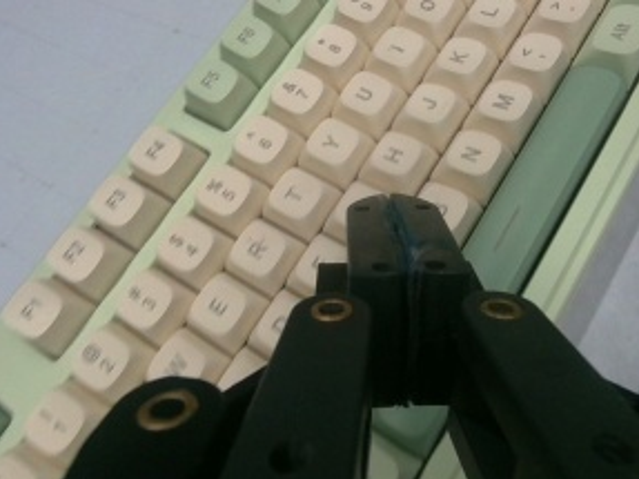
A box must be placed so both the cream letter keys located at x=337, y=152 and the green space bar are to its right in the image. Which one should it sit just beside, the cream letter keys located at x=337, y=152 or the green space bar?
the cream letter keys

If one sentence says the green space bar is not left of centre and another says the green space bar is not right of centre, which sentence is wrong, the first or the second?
the second

